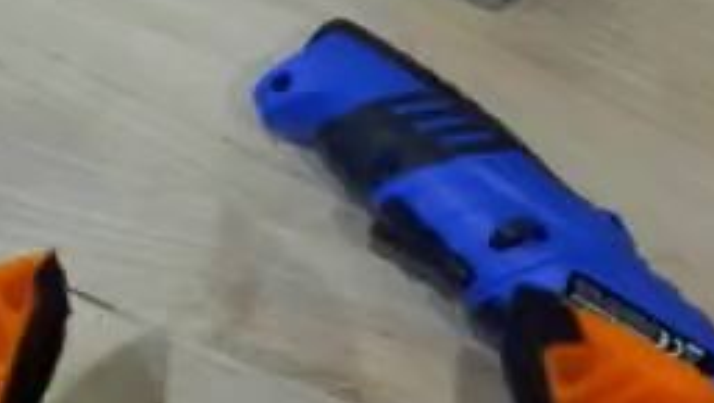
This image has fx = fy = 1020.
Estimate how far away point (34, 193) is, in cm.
32.6
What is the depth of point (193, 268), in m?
0.324
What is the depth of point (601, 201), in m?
0.340
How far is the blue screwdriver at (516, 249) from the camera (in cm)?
30.3
